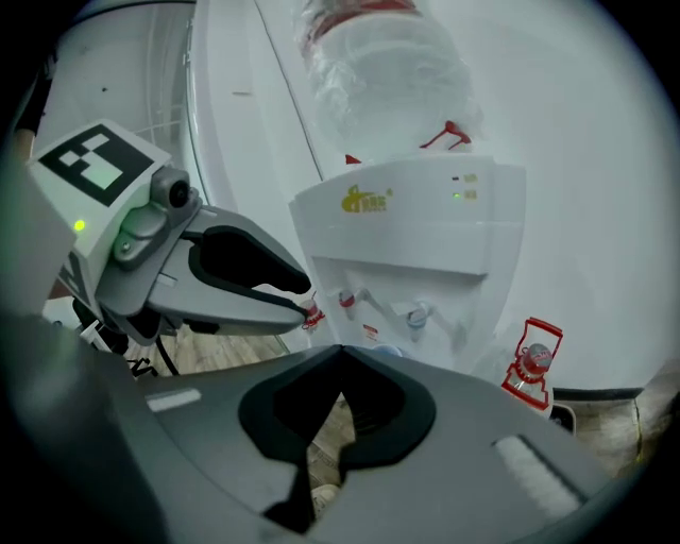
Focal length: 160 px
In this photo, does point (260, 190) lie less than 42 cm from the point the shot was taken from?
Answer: No.
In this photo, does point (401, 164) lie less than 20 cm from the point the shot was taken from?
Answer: Yes.
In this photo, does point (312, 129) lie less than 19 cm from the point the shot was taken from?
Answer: No.
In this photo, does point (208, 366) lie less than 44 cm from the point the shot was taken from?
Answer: No.
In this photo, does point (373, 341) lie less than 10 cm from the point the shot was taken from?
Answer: No.
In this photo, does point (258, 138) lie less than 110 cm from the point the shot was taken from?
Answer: Yes.
